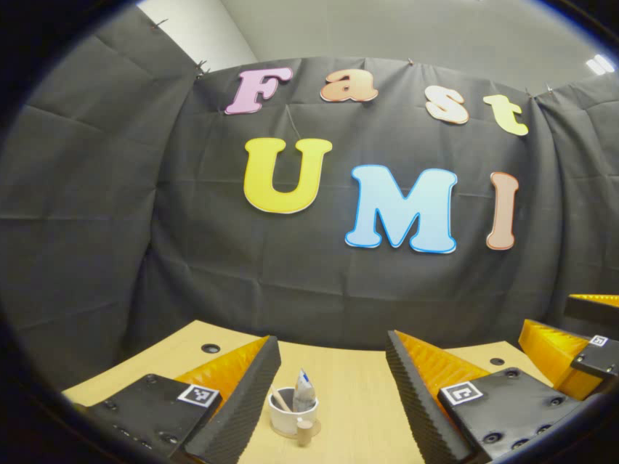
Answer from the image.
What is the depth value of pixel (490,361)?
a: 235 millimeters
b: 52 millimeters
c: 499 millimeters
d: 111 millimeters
c
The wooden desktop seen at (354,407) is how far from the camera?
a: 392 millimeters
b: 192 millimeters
a
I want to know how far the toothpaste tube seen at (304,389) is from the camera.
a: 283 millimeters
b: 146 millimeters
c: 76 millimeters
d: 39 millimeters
a
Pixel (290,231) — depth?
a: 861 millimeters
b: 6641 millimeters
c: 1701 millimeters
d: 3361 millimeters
a
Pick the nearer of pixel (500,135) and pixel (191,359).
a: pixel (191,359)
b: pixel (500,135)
a
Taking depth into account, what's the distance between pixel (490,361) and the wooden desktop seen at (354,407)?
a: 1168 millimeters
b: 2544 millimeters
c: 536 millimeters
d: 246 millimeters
c
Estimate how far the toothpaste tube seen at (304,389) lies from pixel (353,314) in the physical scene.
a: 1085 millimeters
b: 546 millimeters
b
